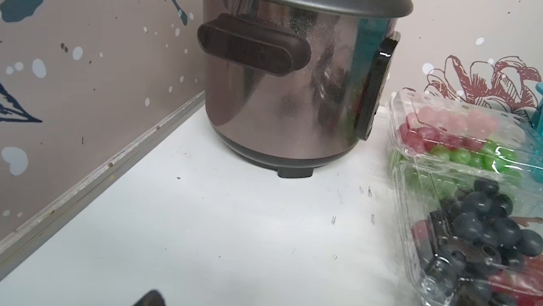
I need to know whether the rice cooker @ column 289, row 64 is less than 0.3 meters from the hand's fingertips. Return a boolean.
True
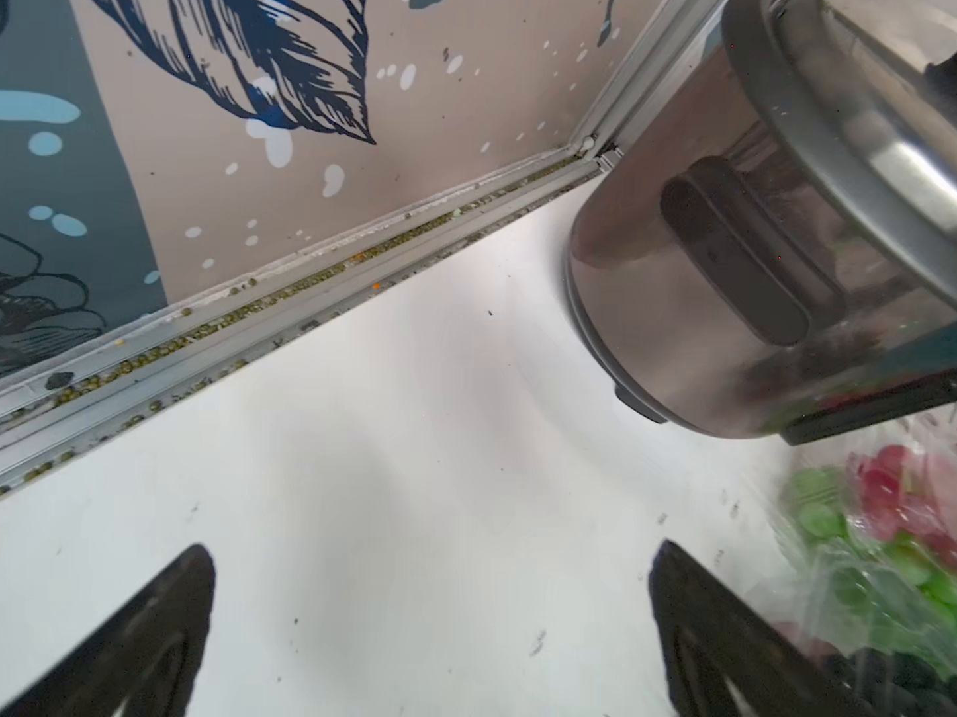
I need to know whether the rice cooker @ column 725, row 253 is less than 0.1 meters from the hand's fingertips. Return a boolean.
False
